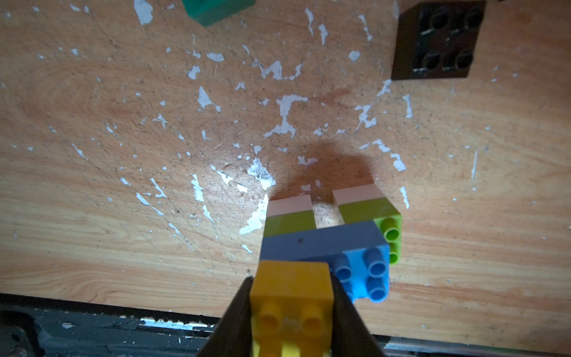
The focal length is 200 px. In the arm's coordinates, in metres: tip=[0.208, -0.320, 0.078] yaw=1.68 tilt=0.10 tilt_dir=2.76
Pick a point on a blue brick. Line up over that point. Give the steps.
Blue brick: at (351, 247)
Spot straight below the gripper: (289, 286)
Offset right in the image ≈ 0.031 m
Offset up in the image ≈ 0.014 m
Image right, in the arm's axes = (cos(yaw), sin(yaw)) = (cos(1.68), sin(1.68)) = (-0.109, 0.994)
Image up, in the arm's axes = (-sin(yaw), cos(yaw)) = (-0.994, -0.109)
Move = offset right × image right + offset up × image up = 0.031 × (-0.109, 0.994) + 0.014 × (-0.994, -0.109) = (-0.017, 0.029) m
New position = tip + move = (0.208, -0.320) + (-0.017, 0.029) = (0.191, -0.291) m
Length of the move = √((-0.017)² + 0.029²) = 0.034 m
Lined up before moving (within 0.02 m)? 0.034 ≥ 0.02, so no
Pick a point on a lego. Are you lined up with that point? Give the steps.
Lego: at (292, 288)
Spot straight below the gripper: (289, 286)
Offset right in the image ≈ 0.000 m
Offset up in the image ≈ 0.017 m
Image right, in the arm's axes = (cos(yaw), sin(yaw)) = (cos(1.68), sin(1.68)) = (-0.109, 0.994)
Image up, in the arm's axes = (-sin(yaw), cos(yaw)) = (-0.994, -0.109)
Move = offset right × image right + offset up × image up = 0.000 × (-0.109, 0.994) + 0.017 × (-0.994, -0.109) = (-0.017, -0.002) m
New position = tip + move = (0.208, -0.320) + (-0.017, -0.002) = (0.191, -0.322) m
Length of the move = √((-0.017)² + (-0.002)²) = 0.017 m
Lined up (within 0.02 m)? 0.017 < 0.02, so yes
